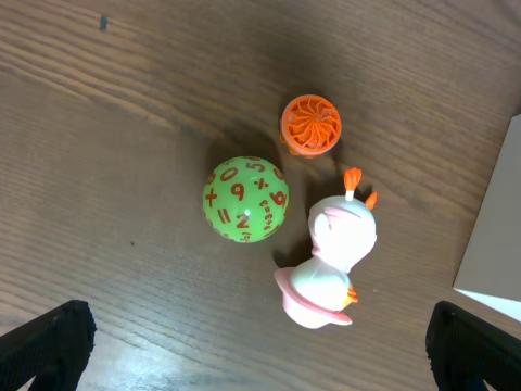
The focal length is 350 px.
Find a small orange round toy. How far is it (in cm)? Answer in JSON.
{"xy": [310, 120], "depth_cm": 29.7}
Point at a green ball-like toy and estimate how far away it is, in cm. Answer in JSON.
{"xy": [245, 189], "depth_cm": 24.2}
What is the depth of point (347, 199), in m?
0.276
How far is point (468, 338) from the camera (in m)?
0.074
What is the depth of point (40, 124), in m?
0.294
